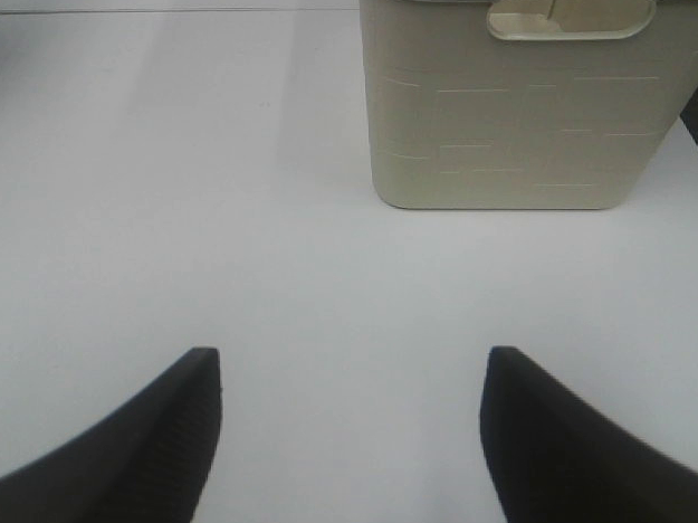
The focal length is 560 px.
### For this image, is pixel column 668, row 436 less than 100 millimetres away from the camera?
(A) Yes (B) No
(B)

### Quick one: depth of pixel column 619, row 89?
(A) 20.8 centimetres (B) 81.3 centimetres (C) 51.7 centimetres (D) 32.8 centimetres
(D)

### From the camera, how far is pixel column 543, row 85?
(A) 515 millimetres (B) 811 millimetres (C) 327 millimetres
(C)

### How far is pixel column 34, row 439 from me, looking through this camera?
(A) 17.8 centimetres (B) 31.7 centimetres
(B)

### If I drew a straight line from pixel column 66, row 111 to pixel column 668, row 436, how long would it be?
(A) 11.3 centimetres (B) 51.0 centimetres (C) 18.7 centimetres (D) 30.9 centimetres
(B)

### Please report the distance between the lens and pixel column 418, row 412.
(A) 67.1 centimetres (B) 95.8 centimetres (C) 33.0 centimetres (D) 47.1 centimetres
(C)

